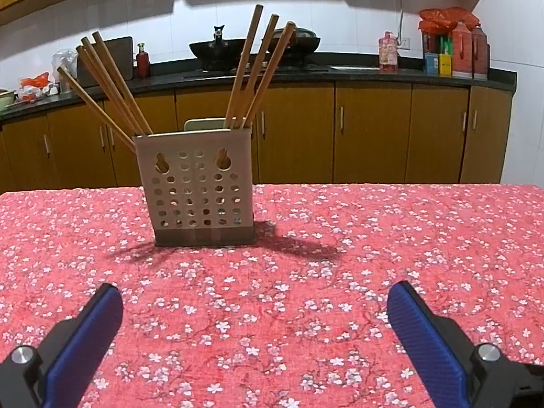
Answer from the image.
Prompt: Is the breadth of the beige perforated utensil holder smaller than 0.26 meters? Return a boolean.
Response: true

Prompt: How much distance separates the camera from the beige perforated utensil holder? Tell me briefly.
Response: Looks like 0.364 meters.

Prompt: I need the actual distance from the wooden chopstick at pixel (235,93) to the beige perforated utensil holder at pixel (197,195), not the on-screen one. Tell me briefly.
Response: ~0.124 meters

